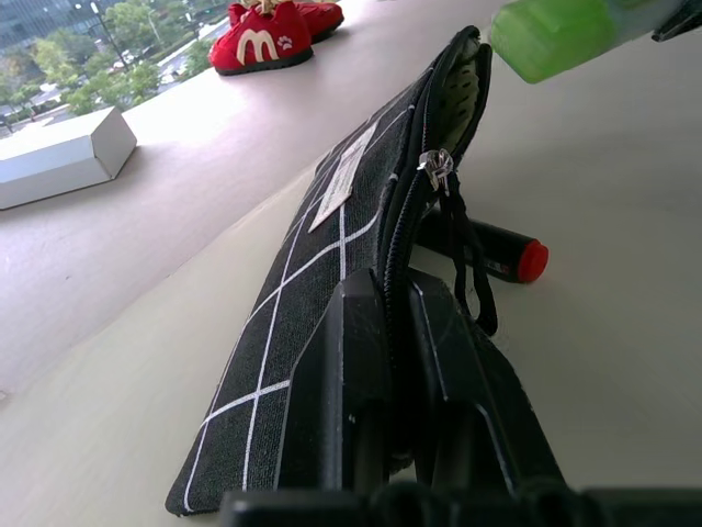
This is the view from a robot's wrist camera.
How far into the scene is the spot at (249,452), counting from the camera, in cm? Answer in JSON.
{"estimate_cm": 11.9}

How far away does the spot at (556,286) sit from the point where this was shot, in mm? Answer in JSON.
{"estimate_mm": 181}

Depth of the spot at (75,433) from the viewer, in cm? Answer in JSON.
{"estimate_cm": 18.3}

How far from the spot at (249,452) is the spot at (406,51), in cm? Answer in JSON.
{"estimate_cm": 43.7}

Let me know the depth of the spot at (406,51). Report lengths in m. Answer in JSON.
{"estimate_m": 0.446}

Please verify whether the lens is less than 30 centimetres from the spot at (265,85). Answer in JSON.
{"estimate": false}

